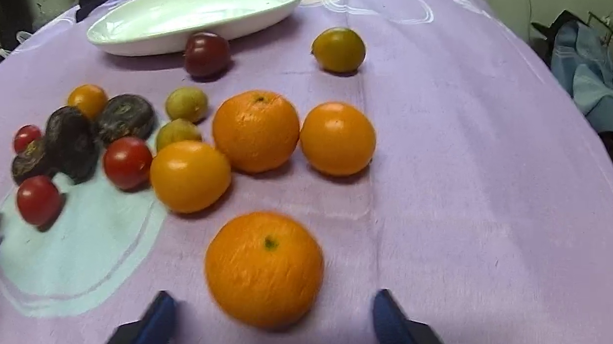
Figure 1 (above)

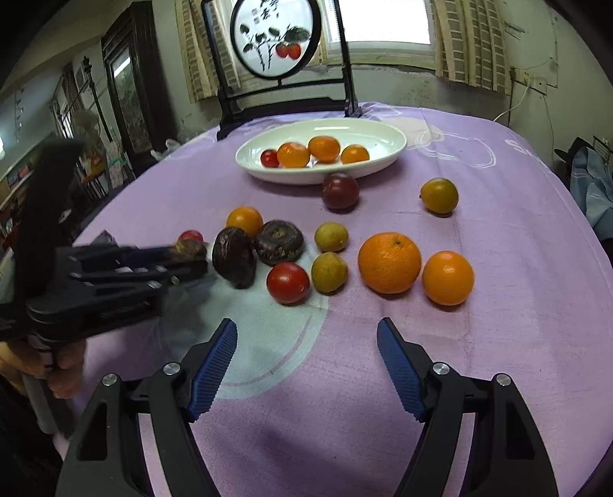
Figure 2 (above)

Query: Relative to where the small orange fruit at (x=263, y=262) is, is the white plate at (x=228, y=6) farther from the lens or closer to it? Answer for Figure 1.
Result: farther
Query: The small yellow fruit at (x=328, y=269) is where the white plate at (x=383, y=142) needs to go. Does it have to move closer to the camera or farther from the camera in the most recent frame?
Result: closer
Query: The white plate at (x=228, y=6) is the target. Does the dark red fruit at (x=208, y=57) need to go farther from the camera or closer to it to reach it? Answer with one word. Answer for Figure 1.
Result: farther
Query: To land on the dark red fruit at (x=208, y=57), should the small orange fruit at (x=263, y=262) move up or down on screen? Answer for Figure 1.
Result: up
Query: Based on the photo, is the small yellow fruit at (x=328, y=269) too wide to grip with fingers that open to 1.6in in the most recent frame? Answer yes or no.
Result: no
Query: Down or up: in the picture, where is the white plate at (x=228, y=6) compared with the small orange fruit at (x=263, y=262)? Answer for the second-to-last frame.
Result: up
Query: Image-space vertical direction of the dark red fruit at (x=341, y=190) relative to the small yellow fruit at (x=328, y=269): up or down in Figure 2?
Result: up
